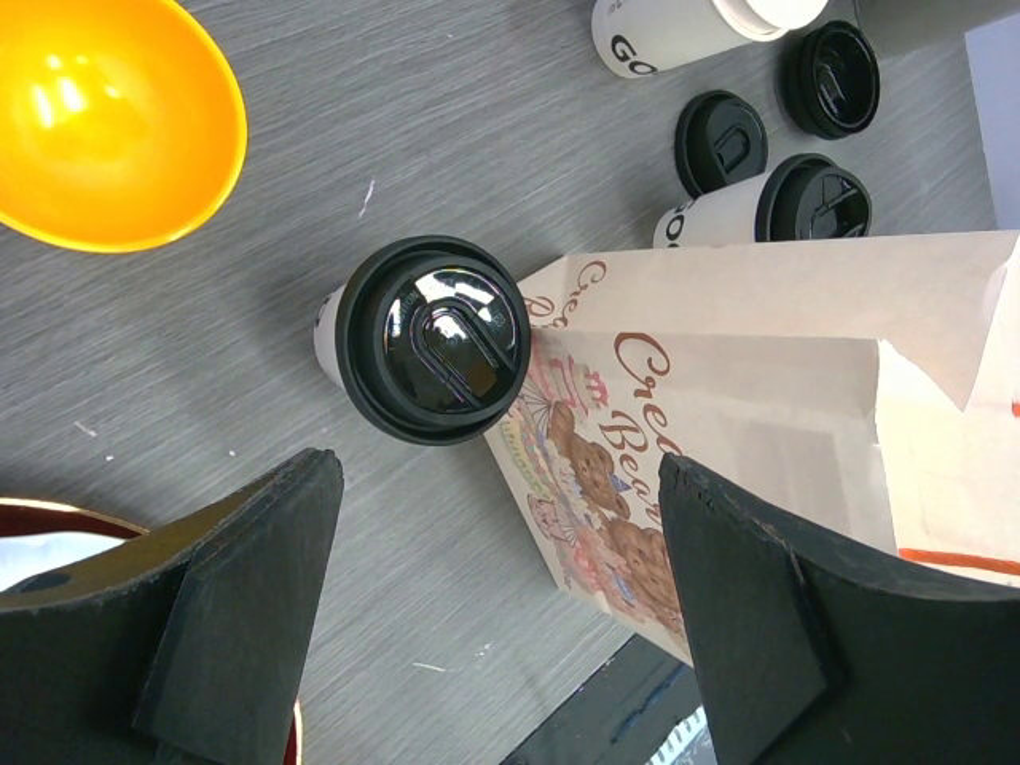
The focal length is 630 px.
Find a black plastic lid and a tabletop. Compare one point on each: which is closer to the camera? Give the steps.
Black plastic lid: at (434, 338), depth: about 25.4 cm
Tabletop: at (478, 176), depth: about 38.9 cm
Depths: 25.4 < 38.9
Closer to the camera: black plastic lid
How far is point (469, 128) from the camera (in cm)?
38.4
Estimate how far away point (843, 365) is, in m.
0.165
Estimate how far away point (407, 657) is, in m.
0.393
